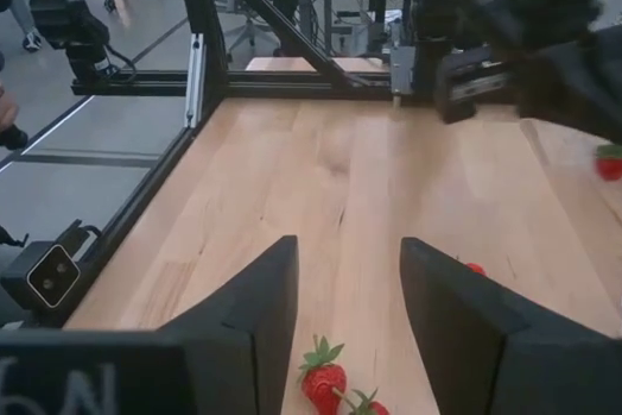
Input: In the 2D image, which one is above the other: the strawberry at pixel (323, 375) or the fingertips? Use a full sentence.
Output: In the 2D image, the fingertips are above the strawberry at pixel (323, 375).
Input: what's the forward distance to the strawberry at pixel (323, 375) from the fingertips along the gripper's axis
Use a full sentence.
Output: The fingertips would draw level with the strawberry at pixel (323, 375) after a forward move of 11.3cm.
